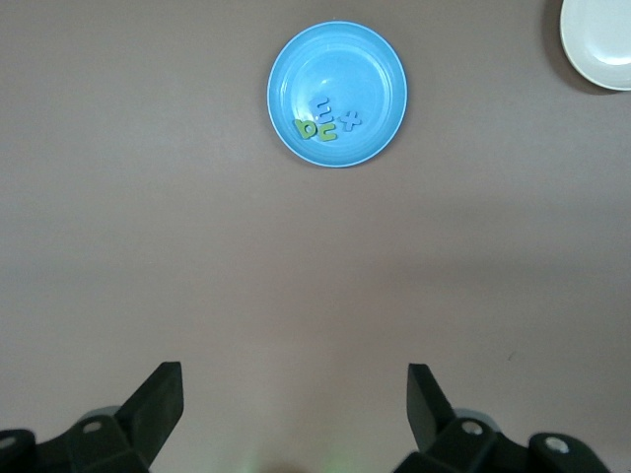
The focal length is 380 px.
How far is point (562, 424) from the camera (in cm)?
65.5
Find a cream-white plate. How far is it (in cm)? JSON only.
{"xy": [601, 40], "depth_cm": 53.1}
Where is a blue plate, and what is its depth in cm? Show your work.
Position in the image: (340, 69)
Opposite edges: (286, 145), (388, 43)
Size in the image = √((388 - 286)² + (145 - 43)²) = 144 px
Real size ≈ 20.0 cm
Depth = focal length × real size / size in the image = 380 × 20.0 / 144 = 52.8 cm
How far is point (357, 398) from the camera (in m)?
0.662
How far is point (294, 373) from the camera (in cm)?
65.9
